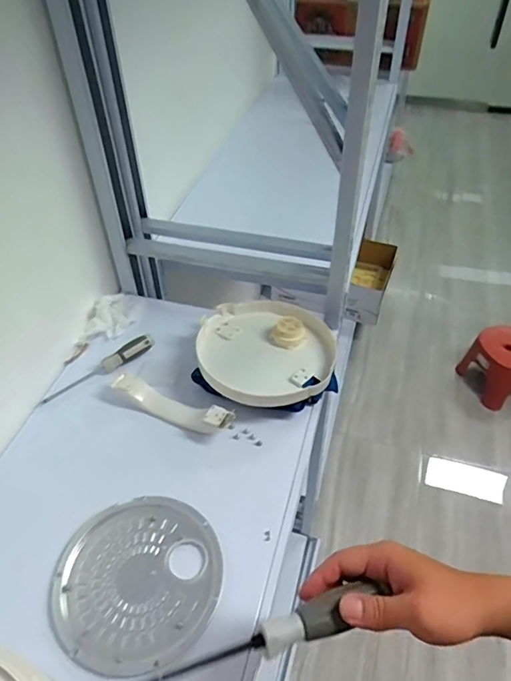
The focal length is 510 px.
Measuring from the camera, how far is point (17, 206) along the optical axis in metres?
0.780

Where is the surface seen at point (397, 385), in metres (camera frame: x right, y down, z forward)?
(0.571, 0.181, 2.056)

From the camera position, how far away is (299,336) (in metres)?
0.794

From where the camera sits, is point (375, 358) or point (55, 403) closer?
point (55, 403)

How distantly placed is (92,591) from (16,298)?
467 millimetres

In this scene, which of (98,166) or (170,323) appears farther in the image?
(170,323)

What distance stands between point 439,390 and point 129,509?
168.8 centimetres

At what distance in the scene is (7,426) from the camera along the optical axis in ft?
2.652

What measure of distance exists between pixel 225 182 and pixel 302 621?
1.001 m

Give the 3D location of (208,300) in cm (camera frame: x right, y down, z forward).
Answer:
(-10.8, -9.1, 117.5)

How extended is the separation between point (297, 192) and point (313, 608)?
865 mm

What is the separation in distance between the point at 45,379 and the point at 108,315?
14.6 cm

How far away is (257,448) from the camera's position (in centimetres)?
71.0

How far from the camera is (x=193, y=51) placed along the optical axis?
1013 mm

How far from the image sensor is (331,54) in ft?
6.954

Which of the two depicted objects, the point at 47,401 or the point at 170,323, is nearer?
the point at 47,401

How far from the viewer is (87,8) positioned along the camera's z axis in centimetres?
66.2

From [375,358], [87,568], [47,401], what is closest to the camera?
[87,568]

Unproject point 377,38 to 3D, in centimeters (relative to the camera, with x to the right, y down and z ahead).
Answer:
(13.6, -33.7, 56.9)

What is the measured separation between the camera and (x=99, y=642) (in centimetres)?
53.4

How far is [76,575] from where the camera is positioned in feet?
1.929

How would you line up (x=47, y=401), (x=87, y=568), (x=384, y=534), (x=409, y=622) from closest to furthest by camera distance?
1. (x=409, y=622)
2. (x=87, y=568)
3. (x=47, y=401)
4. (x=384, y=534)

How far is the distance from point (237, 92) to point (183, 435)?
0.708 metres
